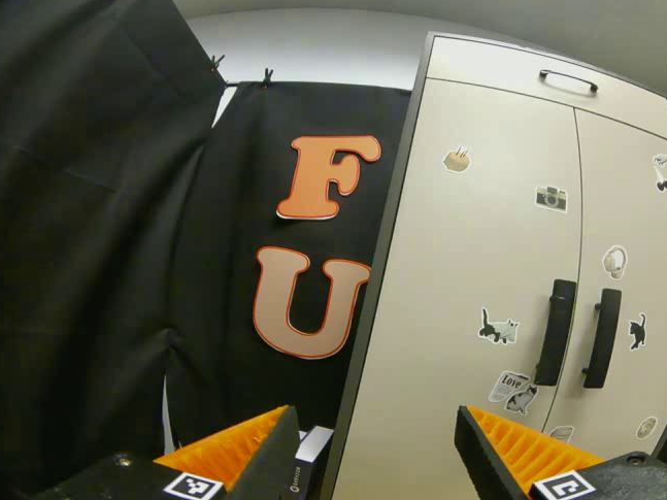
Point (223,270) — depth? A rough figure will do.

Around 94cm.

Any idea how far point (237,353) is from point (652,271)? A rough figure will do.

Around 100cm.

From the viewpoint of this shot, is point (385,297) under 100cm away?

Yes.

